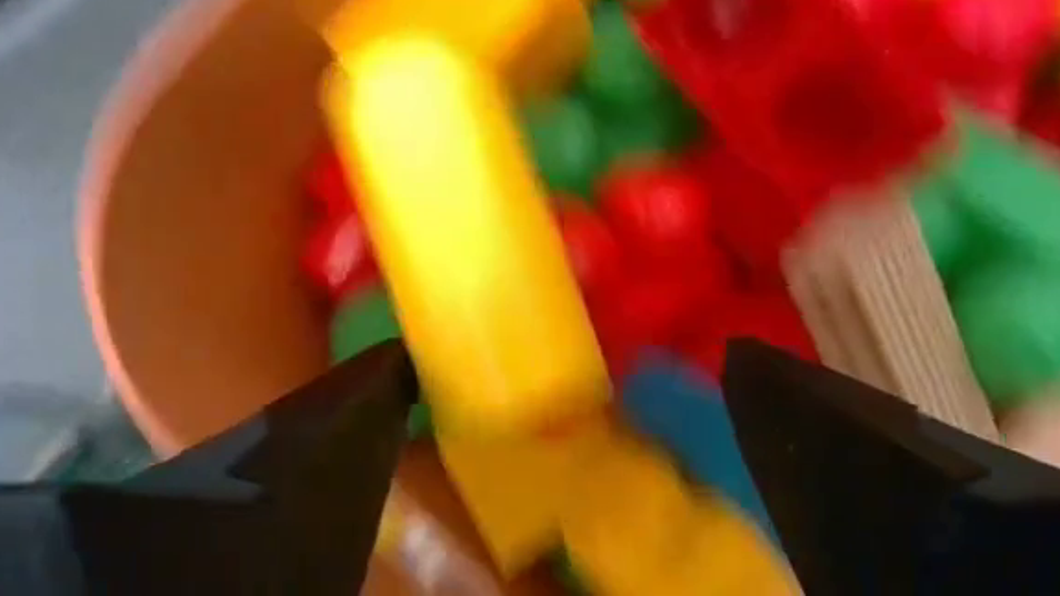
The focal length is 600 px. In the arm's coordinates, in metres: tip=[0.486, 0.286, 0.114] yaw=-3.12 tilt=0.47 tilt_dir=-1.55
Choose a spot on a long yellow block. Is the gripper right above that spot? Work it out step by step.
Long yellow block: pixel (450, 244)
Where the gripper would land: (565, 374)
Offset right in the picture ≈ -0.021 m
Offset up in the picture ≈ 0.023 m
Picture right, in the arm's axes = (cos(yaw), sin(yaw)) = (cos(-3.12), sin(-3.12)) = (-1.000, -0.022)
Picture up, in the arm's axes = (-sin(yaw), cos(yaw)) = (0.022, -1.000)
Move = offset right · picture right + offset up · picture up = -0.021 · (-1.000, -0.022) + 0.023 · (0.022, -1.000) = (0.022, -0.023) m
New position = tip + move = (0.486, 0.286) + (0.022, -0.023) = (0.508, 0.263) m
Distance to move = √(0.022² + (-0.023)²) = 0.032 m
Lined up (within 0.02 m)? 0.032 ≥ 0.02, so no
